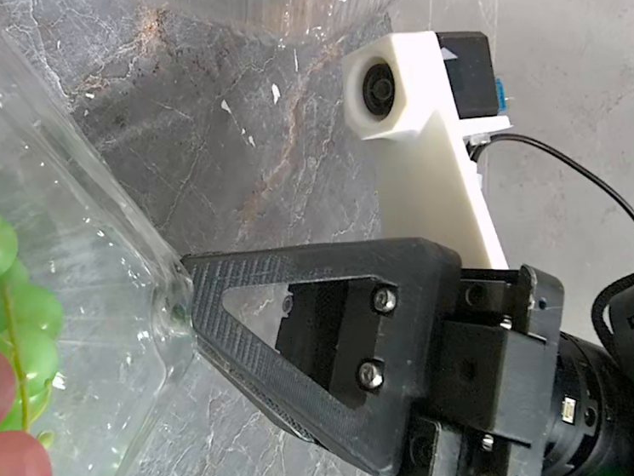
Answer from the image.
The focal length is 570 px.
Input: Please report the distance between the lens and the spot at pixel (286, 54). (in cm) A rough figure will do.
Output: The camera is 33 centimetres from the spot at pixel (286, 54).
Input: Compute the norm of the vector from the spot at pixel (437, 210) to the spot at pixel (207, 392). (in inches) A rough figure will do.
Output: It comes to 5 inches.
